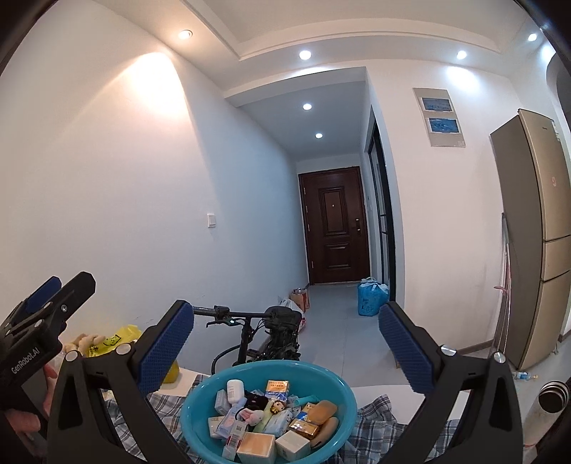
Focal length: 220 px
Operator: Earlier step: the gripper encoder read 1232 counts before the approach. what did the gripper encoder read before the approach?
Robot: 1232 counts
Operator: What depth does the camera see the spot at x=375, y=390 at?
Robot: 43.1 cm
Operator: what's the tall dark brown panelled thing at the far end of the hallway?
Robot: It's a closed door.
Operator: depth check: the tan soap-like bar at x=321, y=410 vs the point at x=338, y=191, which is farther
Robot: The point at x=338, y=191
Operator: Work out how far the point at x=169, y=105 is from the camera's viewpoint.
Robot: 100.4 cm
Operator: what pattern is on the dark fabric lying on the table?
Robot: It has a plaid pattern of crossing lighter lines.
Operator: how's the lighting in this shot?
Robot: bright, from ceiling lights
